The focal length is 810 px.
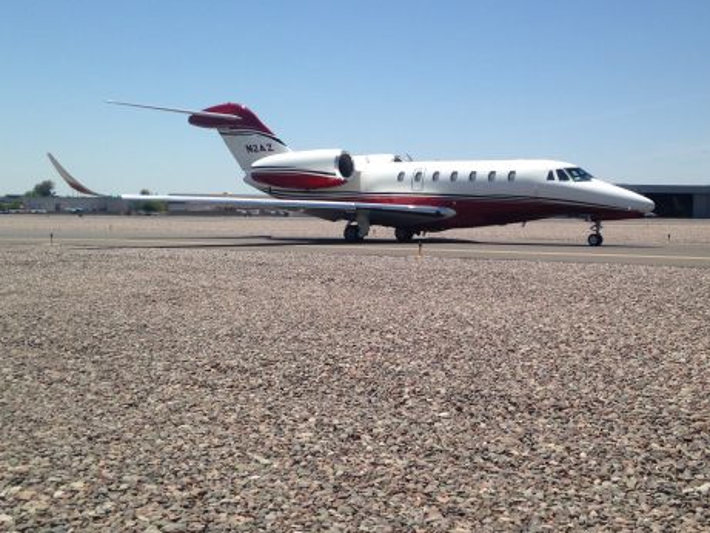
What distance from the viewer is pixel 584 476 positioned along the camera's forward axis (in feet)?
15.3

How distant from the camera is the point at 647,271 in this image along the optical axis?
1610 centimetres

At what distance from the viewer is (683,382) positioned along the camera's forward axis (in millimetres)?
6788

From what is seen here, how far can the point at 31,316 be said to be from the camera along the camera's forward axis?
11.1m

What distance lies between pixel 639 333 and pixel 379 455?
504cm

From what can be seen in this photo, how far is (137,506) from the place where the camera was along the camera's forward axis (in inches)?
175

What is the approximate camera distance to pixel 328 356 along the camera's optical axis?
8189 millimetres

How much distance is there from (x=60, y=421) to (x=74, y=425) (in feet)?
0.61

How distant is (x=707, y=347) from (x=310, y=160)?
25.8 meters

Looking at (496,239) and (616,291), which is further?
(496,239)

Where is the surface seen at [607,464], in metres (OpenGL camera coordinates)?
(1.54, -1.20, -4.86)

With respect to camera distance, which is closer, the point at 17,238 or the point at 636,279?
the point at 636,279

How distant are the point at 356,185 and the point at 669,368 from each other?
83.5 ft

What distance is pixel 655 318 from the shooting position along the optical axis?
33.5 feet

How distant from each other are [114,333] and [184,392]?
322 cm

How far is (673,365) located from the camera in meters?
7.44

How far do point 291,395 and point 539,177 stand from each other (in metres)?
21.5

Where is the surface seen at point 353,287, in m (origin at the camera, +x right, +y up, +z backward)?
(-0.02, -0.36, -14.26)

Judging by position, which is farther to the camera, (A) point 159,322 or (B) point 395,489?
(A) point 159,322

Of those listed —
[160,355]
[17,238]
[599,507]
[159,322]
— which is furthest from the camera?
[17,238]

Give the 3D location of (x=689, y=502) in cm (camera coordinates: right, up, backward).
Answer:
(179, -127, -427)

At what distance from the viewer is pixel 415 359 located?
26.0 ft

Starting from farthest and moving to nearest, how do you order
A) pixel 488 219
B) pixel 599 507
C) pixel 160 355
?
pixel 488 219 > pixel 160 355 > pixel 599 507
